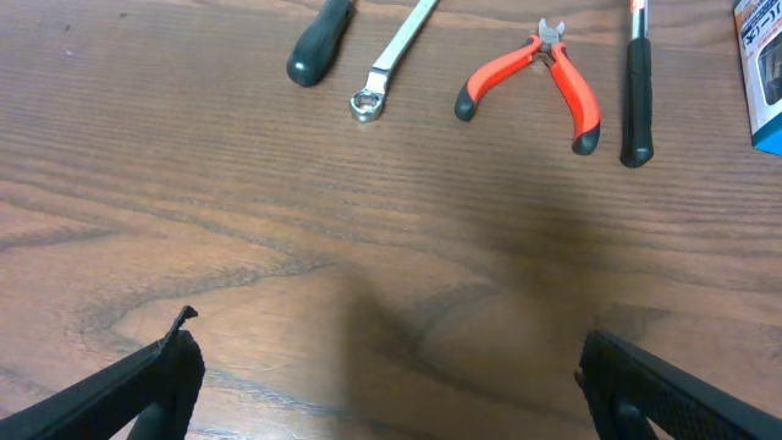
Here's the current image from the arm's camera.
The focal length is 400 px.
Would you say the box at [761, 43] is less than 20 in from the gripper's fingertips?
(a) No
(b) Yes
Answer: b
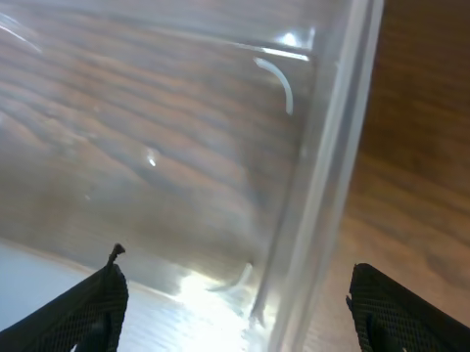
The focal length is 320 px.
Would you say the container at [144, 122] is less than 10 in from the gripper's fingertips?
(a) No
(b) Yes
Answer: b
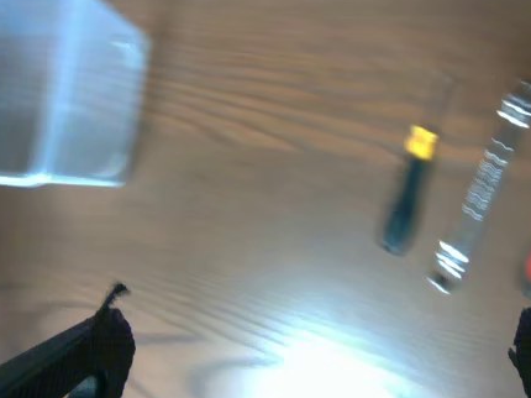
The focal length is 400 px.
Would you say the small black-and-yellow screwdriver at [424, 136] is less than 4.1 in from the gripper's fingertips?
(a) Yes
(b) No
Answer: b
